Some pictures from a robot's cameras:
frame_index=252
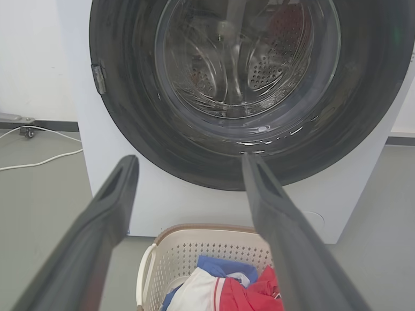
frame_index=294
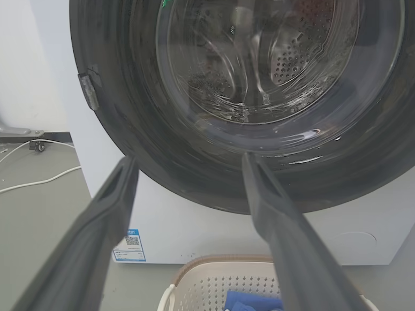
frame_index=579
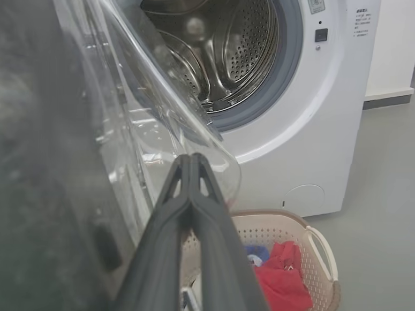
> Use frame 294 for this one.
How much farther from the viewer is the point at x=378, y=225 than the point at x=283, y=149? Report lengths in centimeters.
9.1 centimetres
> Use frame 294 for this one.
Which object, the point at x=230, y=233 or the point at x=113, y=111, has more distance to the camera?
the point at x=230, y=233
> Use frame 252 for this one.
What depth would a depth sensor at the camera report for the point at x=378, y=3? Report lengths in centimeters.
35.3 centimetres
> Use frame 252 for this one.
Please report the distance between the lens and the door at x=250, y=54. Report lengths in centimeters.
47.0 centimetres
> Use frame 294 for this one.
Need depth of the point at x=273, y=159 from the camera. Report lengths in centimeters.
40.3 centimetres
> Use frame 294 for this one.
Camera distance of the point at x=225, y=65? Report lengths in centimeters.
38.1 centimetres
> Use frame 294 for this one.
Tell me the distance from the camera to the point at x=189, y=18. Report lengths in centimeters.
33.4 centimetres
